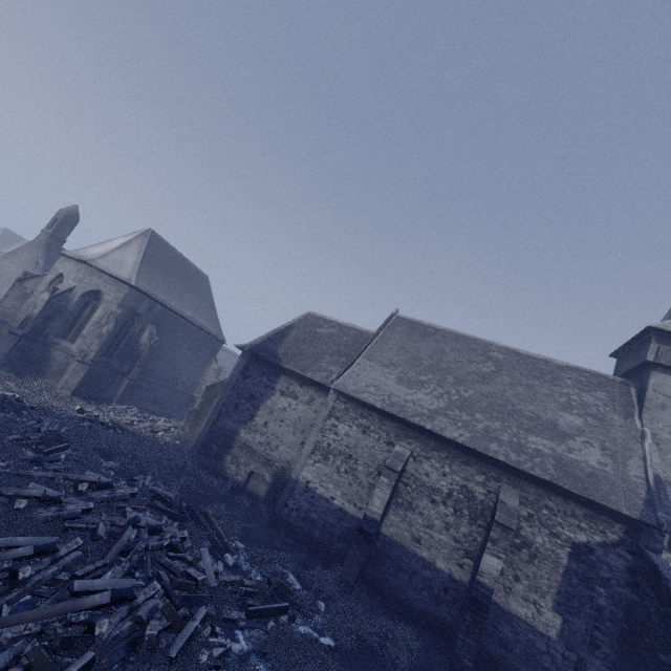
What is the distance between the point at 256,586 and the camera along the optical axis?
951cm

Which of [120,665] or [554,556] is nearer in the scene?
[120,665]

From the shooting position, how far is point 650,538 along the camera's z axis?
11.4 meters

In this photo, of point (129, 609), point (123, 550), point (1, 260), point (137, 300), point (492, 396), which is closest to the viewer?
point (129, 609)

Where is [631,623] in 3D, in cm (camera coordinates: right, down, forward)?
(939, 912, 1063)

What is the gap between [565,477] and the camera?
41.3 ft

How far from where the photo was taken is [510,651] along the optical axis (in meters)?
11.4

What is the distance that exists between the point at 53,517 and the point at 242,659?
18.3 ft

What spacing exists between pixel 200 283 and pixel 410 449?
75.2 feet

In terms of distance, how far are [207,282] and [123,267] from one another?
8553 mm

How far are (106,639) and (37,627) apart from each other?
110 cm

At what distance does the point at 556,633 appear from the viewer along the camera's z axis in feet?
36.8

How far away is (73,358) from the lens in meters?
19.0

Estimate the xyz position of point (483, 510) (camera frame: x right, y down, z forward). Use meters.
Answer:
(5.82, 6.85, 13.16)

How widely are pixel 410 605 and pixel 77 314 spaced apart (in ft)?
76.9

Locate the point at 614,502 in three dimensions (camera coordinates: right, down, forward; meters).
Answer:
(9.79, 5.86, 11.75)

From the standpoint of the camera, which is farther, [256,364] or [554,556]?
[256,364]

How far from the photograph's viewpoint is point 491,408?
15.6m

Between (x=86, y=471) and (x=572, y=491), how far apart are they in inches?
668

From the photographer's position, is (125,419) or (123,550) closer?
(123,550)

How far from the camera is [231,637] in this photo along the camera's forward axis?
7723mm

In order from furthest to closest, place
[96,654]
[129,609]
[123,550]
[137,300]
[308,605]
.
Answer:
[137,300] → [308,605] → [123,550] → [129,609] → [96,654]

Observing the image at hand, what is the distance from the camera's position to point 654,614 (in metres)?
10.2
